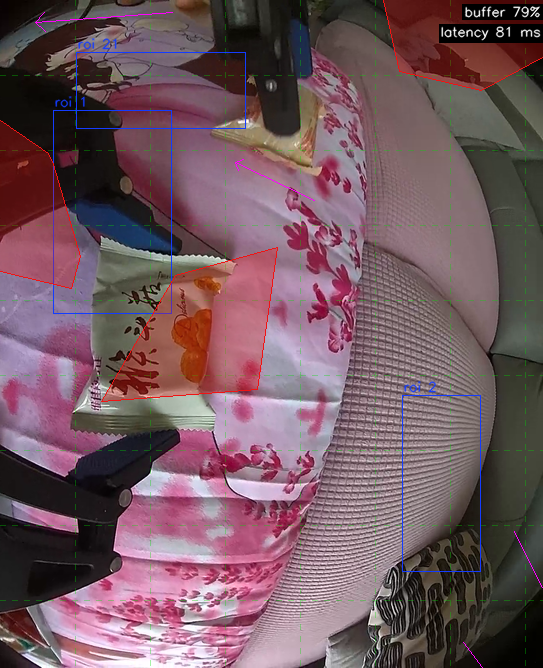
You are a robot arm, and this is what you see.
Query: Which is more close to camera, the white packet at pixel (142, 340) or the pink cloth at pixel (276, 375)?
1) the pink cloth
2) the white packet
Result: 2
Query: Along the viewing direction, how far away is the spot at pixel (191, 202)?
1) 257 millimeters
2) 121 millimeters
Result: 2
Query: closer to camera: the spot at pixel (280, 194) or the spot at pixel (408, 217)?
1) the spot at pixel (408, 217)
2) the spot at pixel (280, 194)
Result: 2
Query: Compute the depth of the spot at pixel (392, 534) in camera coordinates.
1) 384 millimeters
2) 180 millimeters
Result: 2
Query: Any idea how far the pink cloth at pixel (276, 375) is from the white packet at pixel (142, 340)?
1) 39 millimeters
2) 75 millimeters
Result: 2
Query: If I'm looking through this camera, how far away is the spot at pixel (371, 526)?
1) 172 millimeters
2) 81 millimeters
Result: 1
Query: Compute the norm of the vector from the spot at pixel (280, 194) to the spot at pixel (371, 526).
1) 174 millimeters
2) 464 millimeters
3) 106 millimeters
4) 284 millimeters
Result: 4
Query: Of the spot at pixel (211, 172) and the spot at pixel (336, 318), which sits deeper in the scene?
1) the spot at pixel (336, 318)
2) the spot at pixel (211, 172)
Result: 1
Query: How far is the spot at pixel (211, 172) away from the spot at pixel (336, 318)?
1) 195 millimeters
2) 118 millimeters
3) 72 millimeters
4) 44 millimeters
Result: 2
